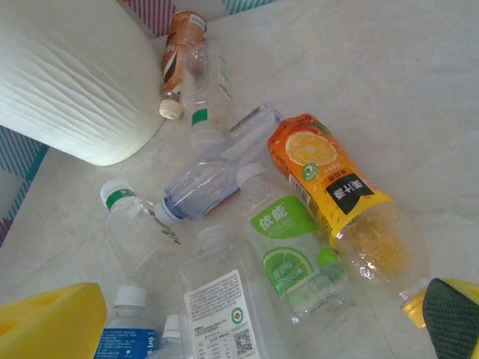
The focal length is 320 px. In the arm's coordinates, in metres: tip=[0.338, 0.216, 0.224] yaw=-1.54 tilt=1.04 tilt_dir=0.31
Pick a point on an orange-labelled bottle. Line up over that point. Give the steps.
Orange-labelled bottle: at (337, 187)
Where the gripper would land: (377, 335)
Error right in the image: about -0.003 m
Error up in the image: about 0.105 m
Image right, in the arm's axes = (cos(yaw), sin(yaw)) = (cos(-1.54), sin(-1.54)) = (0.031, -1.000)
Image up, in the arm's axes = (-sin(yaw), cos(yaw)) = (1.000, 0.031)
Move = error right * image right + error up * image up = -0.003 * (0.031, -1.000) + 0.105 * (1.000, 0.031) = (0.105, 0.006) m
Target = tip + move = (0.338, 0.216) + (0.105, 0.006) = (0.443, 0.222) m
Distance to move = sqrt(0.105^2 + 0.006^2) = 0.105 m
Lined up before moving (within 0.02 m)? 0.105 >= 0.02, so no
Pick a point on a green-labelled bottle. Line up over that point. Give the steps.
Green-labelled bottle: at (287, 245)
Where the gripper would land: (377, 335)
Error right in the image: about -0.050 m
Error up in the image: about 0.066 m
Image right, in the arm's axes = (cos(yaw), sin(yaw)) = (cos(-1.54), sin(-1.54)) = (0.031, -1.000)
Image up, in the arm's axes = (-sin(yaw), cos(yaw)) = (1.000, 0.031)
Move = error right * image right + error up * image up = -0.050 * (0.031, -1.000) + 0.066 * (1.000, 0.031) = (0.064, 0.052) m
Target = tip + move = (0.338, 0.216) + (0.064, 0.052) = (0.402, 0.268) m
Distance to move = sqrt(0.064^2 + 0.052^2) = 0.082 m
Lined up before moving (within 0.02 m)? 0.082 >= 0.02, so no
